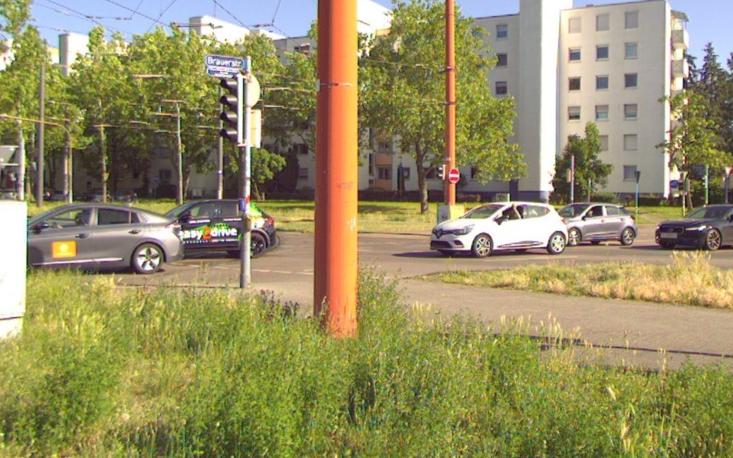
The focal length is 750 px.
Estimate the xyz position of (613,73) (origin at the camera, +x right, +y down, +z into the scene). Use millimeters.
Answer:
(23334, -14133, 70310)

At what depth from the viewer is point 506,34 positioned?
75.0m

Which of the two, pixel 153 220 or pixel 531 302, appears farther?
pixel 153 220

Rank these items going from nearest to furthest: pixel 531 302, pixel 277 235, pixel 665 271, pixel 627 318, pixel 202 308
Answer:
pixel 202 308, pixel 627 318, pixel 531 302, pixel 665 271, pixel 277 235

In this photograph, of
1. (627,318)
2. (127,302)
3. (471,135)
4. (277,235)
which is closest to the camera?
(127,302)

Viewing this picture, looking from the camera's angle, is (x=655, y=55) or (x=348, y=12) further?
(x=655, y=55)

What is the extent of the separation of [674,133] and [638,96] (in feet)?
43.9

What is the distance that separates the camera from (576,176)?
5850 cm

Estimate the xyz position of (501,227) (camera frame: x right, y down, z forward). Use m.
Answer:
(3.58, -0.03, 20.04)

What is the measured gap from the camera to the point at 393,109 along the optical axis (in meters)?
50.9

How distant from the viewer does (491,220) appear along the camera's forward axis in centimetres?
2007

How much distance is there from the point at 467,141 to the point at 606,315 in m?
44.2

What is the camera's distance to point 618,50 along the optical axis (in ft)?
229

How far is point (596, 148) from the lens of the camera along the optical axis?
71314 mm

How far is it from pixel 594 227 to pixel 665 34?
172 feet

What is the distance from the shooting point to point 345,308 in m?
7.64

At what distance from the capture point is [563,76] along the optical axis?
72.6 meters

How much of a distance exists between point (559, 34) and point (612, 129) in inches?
405

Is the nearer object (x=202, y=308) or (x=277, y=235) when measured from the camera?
(x=202, y=308)

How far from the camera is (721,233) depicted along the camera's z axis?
23668mm

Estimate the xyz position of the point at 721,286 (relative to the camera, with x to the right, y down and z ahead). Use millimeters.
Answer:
(5296, 817, 11237)

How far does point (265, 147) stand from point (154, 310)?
66.7 metres

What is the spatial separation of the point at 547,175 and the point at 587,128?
5121 millimetres
